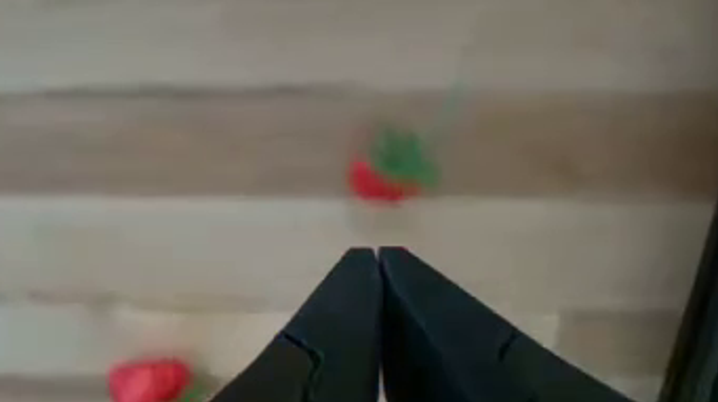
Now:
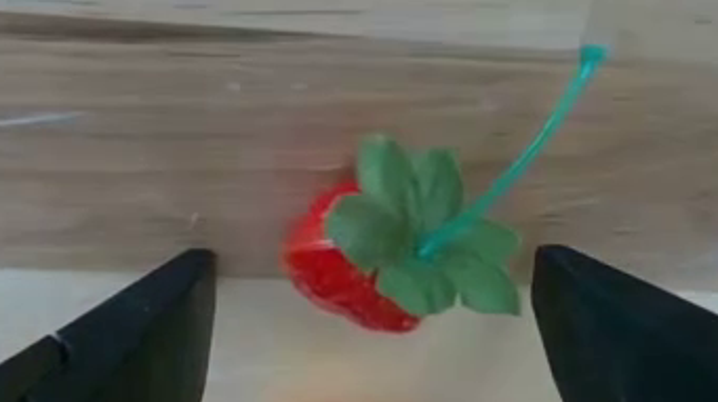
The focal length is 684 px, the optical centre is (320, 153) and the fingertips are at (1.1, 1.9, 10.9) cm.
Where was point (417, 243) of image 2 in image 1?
[402, 164]
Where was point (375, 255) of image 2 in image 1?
[384, 165]
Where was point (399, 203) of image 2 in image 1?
[392, 151]
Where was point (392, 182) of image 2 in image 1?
[389, 143]
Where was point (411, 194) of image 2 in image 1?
[397, 148]
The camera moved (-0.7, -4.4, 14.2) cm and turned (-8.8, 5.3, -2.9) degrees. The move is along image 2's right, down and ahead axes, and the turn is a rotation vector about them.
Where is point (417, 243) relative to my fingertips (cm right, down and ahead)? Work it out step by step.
Same point in image 1: (402, 164)
Lens distortion: small
Without the rotation = (402, 164) rotated by (8.8, -5.3, 2.9) degrees = (341, 61)
Parallax in y = 61 − 243 = -182 px
Pixels from centre = 61 − 153 = -92 px
Depth = (focal length × move down − pixels from centre × move ahead) / parallax = (684 × (-4.4) − (-92) × 14.2) / (-182) = (-3009.6 − (-1306.4)) / (-182) = -1703.2 / (-182) = 9.4 cm
Right of the camera = (x − centre x) × depth / focal length = (417 − 320) × 9.4 / 684 = 1.3 cm
Down from the camera = (y − centre y) × depth / focal length = (243 − 153) × 9.4 / 684 = 1.2 cm
From the fingertips = (right, down, depth) − fingertips = (1.3, 1.2, 9.4) − (1.1, 1.9, 10.9) = (0.2, -0.7, -1.5) cm
Between the fingers? maybe
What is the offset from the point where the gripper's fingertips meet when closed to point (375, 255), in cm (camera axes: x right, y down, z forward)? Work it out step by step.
Same point in image 1: (384, 165)
Lens distortion: small
Without the rotation = (384, 165) rotated by (8.8, -5.3, 2.9) degrees = (323, 61)
Parallax in y = 61 − 255 = -194 px
Pixels from centre = 61 − 153 = -92 px
Depth = (focal length × move down − pixels from centre × move ahead) / parallax = (684 × (-4.4) − (-92) × 14.2) / (-194) = (-3009.6 − (-1306.4)) / (-194) = -1703.2 / (-194) = 8.8 cm
Right of the camera = (x − centre x) × depth / focal length = (375 − 320) × 8.8 / 684 = 0.7 cm
Down from the camera = (y − centre y) × depth / focal length = (255 − 153) × 8.8 / 684 = 1.3 cm
From the fingertips = (right, down, depth) − fingertips = (0.7, 1.3, 8.8) − (1.1, 1.9, 10.9) = (-0.4, -0.6, -2.1) cm
Between the fingers? maybe
